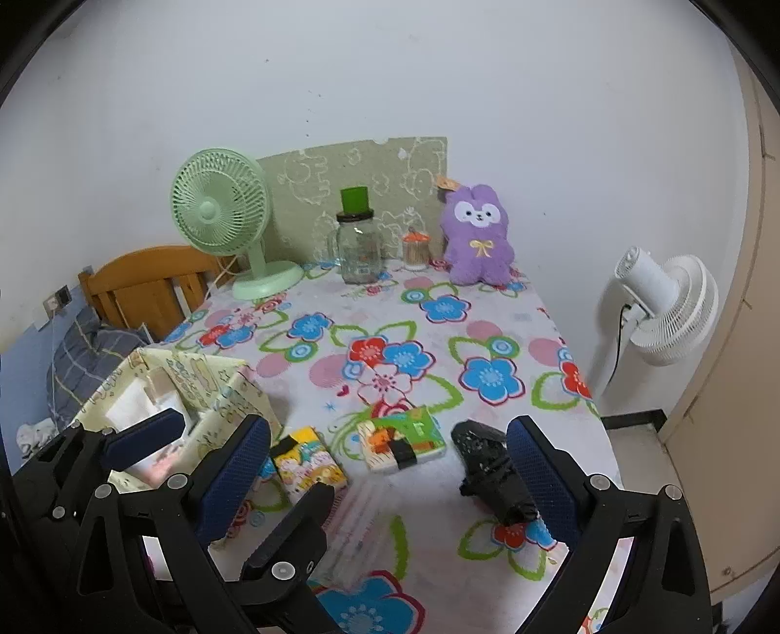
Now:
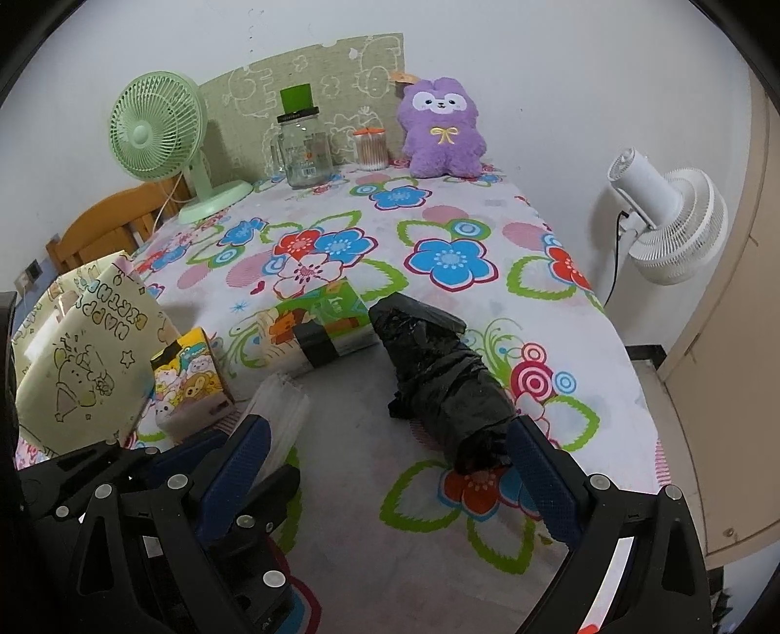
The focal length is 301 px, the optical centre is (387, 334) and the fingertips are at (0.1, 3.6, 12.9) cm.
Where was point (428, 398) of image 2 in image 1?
[487, 484]
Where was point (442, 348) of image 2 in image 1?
[496, 455]
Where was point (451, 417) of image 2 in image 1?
[502, 495]
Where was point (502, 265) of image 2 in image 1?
[528, 382]
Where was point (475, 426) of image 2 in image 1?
[515, 500]
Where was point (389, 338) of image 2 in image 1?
[465, 451]
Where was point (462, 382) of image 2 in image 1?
[508, 475]
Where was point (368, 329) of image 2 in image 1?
[440, 450]
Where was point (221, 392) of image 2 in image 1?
[345, 481]
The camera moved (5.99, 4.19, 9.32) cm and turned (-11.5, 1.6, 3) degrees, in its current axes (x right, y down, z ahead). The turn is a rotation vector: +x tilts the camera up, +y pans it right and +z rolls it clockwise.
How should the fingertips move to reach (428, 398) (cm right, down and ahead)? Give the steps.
Match in image 1: (487, 484)
Lens distortion: too large to triangulate
Depth by eye ≈ 13.5 cm
Right of the camera = (x − centre x) × depth ÷ focal length = (428 − 387) × 13.5 ÷ 301 = 1.8 cm
Down from the camera = (y − centre y) × depth ÷ focal length = (398 − 334) × 13.5 ÷ 301 = 2.9 cm
From the fingertips = (right, down, depth) − fingertips = (1.8, 2.9, 13.5) − (0.1, 3.6, 12.9) = (1.7, -0.7, 0.6) cm
If I closed now, would that point be between the fingertips? maybe
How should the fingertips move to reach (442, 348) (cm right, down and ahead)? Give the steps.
Match in image 1: (496, 455)
Lens distortion: too large to triangulate
Depth by eye ≈ 15.3 cm
Right of the camera = (x − centre x) × depth ÷ focal length = (442 − 387) × 15.3 ÷ 301 = 2.8 cm
Down from the camera = (y − centre y) × depth ÷ focal length = (348 − 334) × 15.3 ÷ 301 = 0.7 cm
From the fingertips = (right, down, depth) − fingertips = (2.8, 0.7, 15.3) − (0.1, 3.6, 12.9) = (2.7, -2.9, 2.4) cm
If I closed now, would that point be between the fingertips? no
